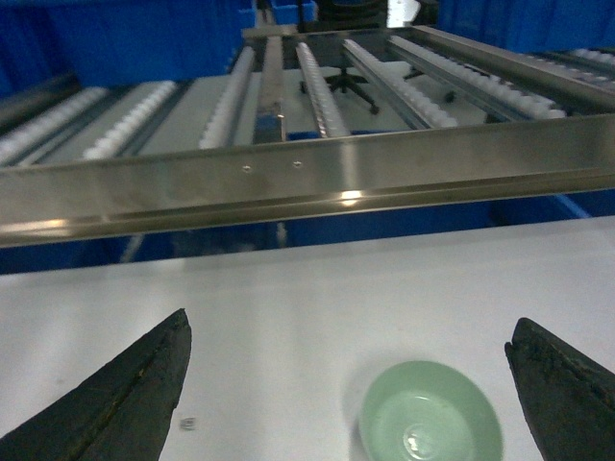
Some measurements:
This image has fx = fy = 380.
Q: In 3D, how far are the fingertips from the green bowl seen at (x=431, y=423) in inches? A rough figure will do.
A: about 13 in
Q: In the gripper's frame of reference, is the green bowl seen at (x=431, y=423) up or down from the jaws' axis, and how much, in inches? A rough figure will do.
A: 11 in down
